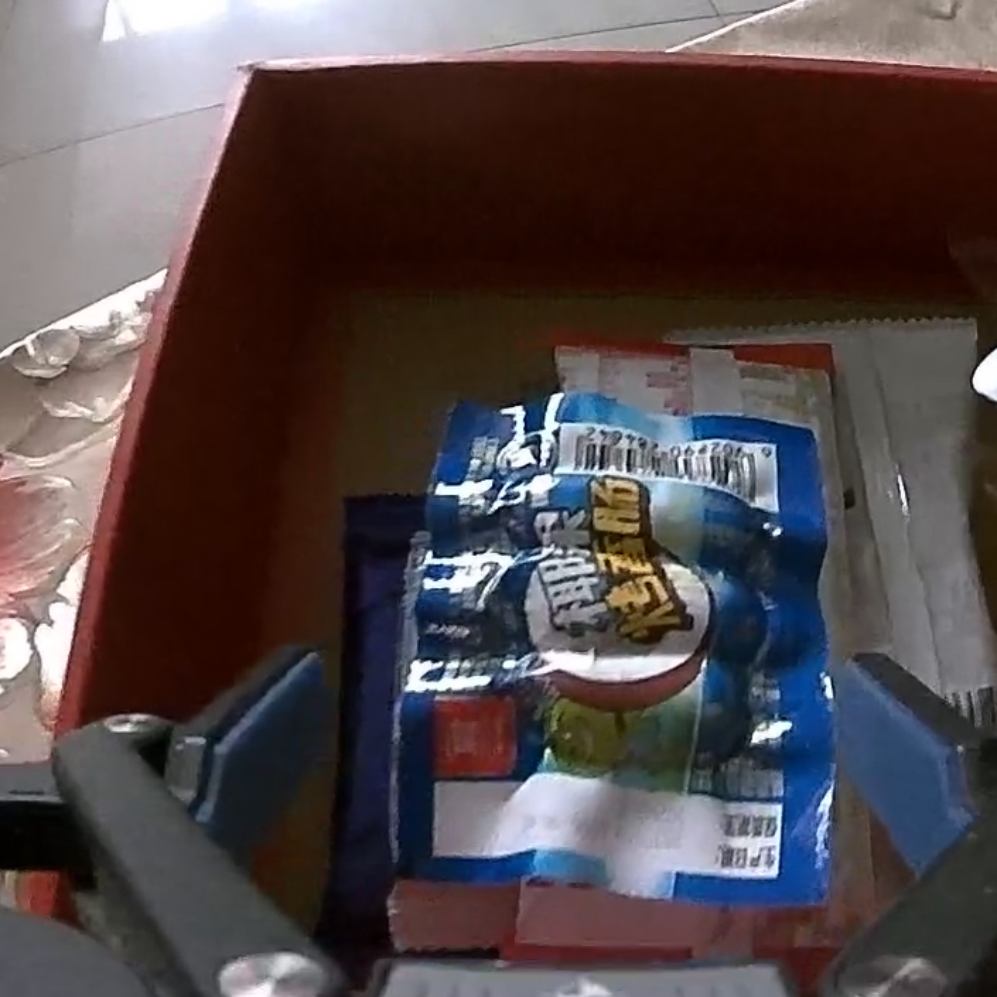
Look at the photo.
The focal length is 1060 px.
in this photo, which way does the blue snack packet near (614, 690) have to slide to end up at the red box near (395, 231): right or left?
left
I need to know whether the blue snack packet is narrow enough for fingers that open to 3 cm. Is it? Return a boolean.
false
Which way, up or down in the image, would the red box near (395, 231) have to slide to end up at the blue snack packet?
down
